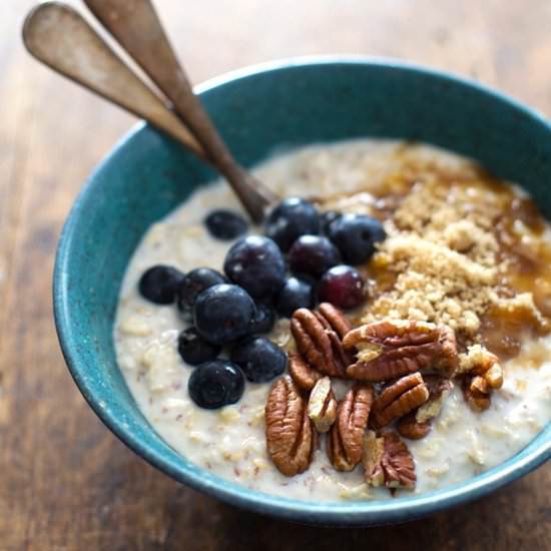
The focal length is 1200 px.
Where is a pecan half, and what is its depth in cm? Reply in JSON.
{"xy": [400, 349], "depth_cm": 30.8}
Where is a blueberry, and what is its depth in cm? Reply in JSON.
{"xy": [255, 265], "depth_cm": 32.3}
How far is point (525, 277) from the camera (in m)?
0.334
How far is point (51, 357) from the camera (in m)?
0.365
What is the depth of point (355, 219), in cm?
33.9
